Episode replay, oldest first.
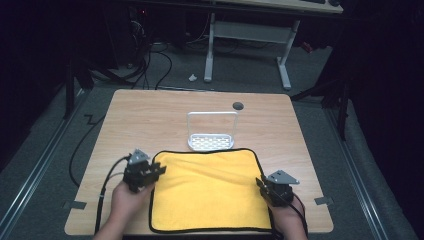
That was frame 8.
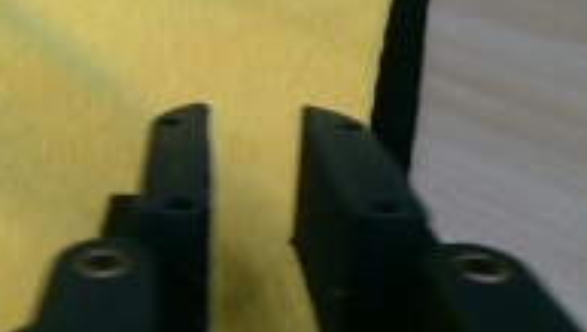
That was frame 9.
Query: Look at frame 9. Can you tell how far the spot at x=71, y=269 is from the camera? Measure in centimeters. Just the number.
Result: 6.6
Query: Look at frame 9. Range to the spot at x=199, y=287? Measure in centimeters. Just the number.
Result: 7.5
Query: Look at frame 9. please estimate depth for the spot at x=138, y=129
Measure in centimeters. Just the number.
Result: 13.4
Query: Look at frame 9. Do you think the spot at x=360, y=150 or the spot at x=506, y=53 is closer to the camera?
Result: spot at x=360, y=150
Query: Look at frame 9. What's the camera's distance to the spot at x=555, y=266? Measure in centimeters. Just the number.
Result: 14.6
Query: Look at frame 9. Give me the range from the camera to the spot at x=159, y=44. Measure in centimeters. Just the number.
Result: 15.3
